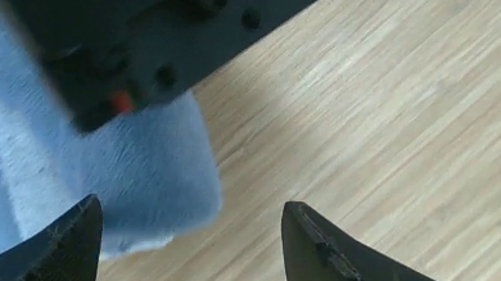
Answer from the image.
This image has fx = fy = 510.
Question: how far ahead of the gripper tips is the blue cloth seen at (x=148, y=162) along its axis
Say it as you would aloud.
Answer: Fifteen millimetres.

Question: The blue cloth, left of the hand or right of it?
Answer: Left.

